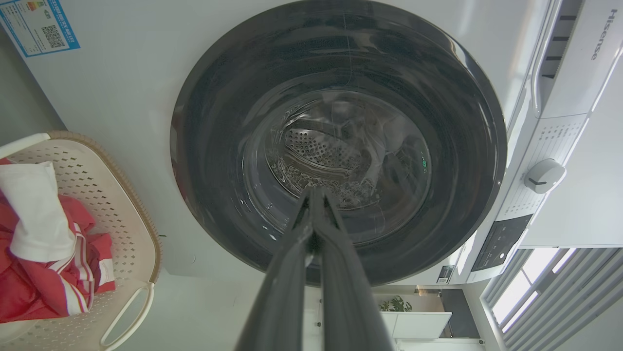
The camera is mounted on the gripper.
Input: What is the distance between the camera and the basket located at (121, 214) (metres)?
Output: Roughly 0.39 metres.
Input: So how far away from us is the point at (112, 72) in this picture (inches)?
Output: About 13 inches from the camera.
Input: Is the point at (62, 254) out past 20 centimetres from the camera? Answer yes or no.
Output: Yes.
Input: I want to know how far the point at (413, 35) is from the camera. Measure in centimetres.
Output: It's roughly 25 centimetres from the lens.
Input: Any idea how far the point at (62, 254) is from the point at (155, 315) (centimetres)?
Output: It comes to 46 centimetres.
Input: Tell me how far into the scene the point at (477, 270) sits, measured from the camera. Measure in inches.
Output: It's about 21 inches away.
